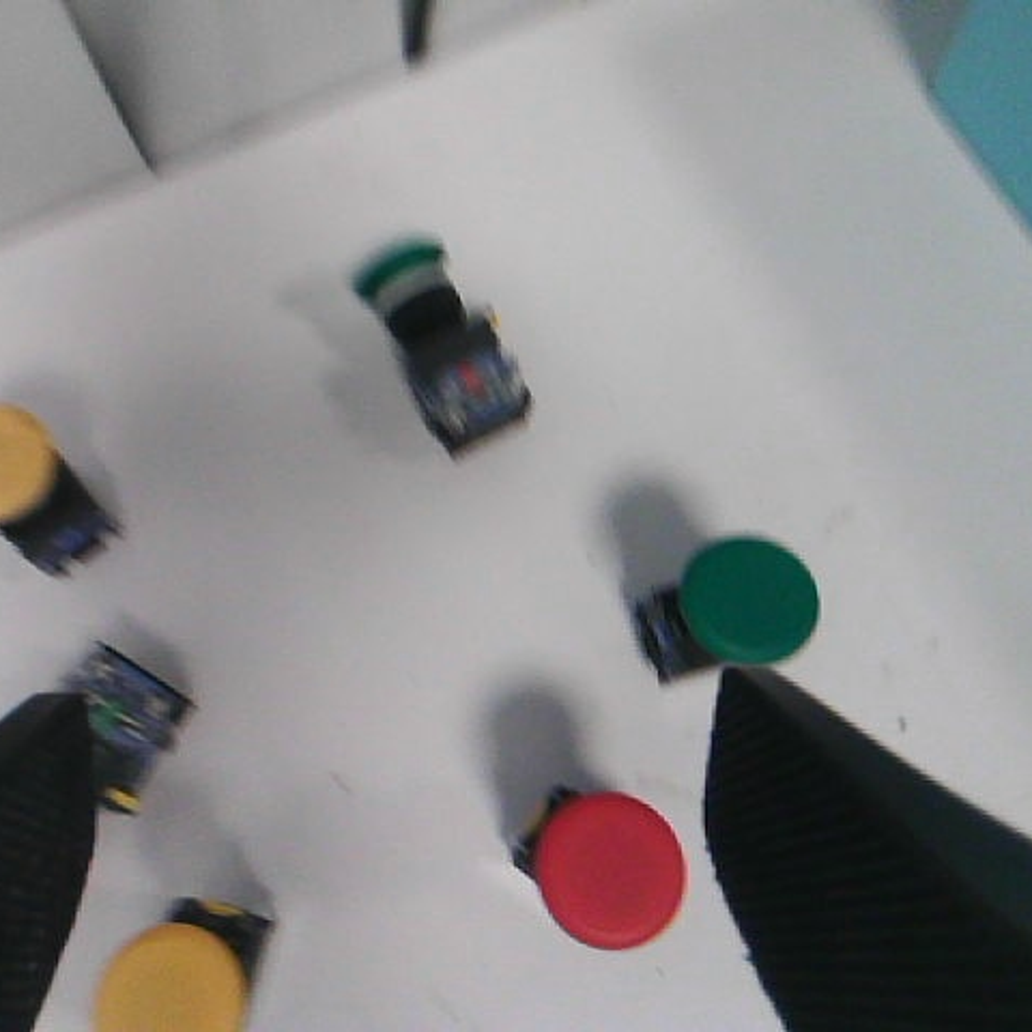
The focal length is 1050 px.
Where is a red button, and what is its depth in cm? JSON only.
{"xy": [607, 858], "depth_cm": 28.3}
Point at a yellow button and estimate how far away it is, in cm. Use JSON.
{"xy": [177, 979], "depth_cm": 27.7}
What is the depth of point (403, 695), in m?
0.37
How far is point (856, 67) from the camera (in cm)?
44.5
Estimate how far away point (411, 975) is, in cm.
34.7
